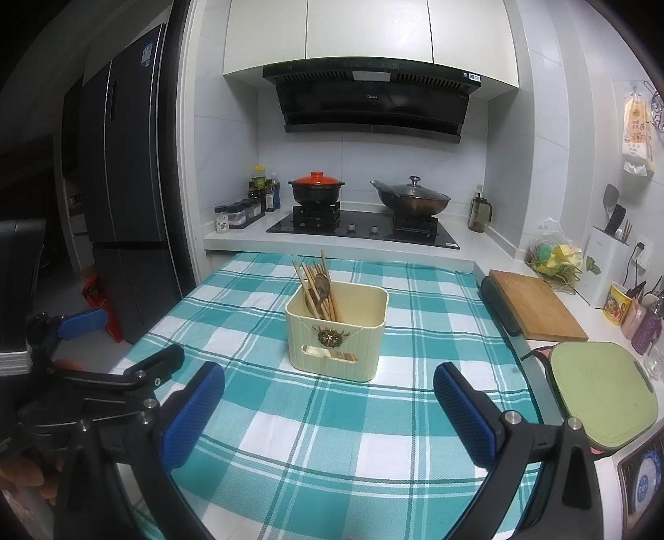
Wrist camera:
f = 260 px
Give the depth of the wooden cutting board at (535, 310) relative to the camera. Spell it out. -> forty-six centimetres
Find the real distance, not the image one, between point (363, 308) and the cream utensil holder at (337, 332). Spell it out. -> thirteen centimetres
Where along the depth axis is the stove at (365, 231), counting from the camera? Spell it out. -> ninety-nine centimetres
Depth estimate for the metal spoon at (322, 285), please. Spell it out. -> forty-six centimetres
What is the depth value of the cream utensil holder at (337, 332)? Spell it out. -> thirty-eight centimetres
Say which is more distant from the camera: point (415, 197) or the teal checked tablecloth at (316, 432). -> point (415, 197)
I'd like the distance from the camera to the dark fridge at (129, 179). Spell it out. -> eighty centimetres
